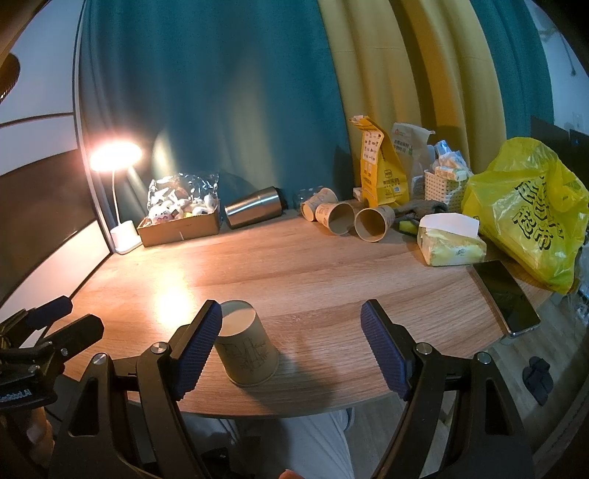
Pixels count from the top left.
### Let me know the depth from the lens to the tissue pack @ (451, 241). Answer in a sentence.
The range from the camera to the tissue pack @ (451, 241) is 32.1 cm.

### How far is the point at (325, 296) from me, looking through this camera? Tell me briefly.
The depth of the point at (325, 296) is 34.3 cm.

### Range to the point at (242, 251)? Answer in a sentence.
The camera is separated from the point at (242, 251) by 50.6 cm.

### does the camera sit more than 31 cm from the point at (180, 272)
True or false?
True.

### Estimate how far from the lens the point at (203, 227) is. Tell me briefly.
The depth of the point at (203, 227) is 60.1 cm.

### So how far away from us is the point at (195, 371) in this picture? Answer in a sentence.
The camera is separated from the point at (195, 371) by 7.6 cm.

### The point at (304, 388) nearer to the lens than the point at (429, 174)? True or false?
True.

